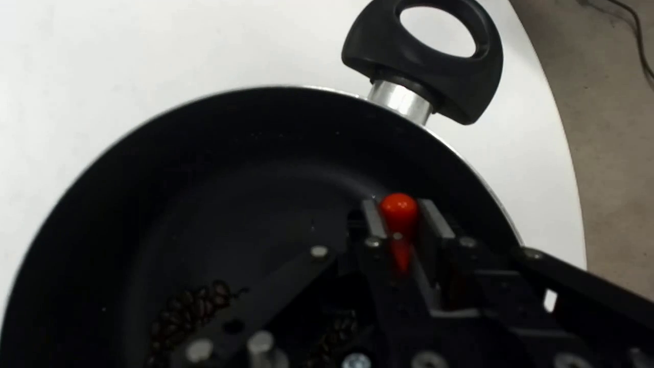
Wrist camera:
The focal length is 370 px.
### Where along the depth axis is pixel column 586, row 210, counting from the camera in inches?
42.8 in

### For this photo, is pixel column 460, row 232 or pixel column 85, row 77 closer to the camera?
pixel column 460, row 232

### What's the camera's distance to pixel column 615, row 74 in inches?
45.3 in

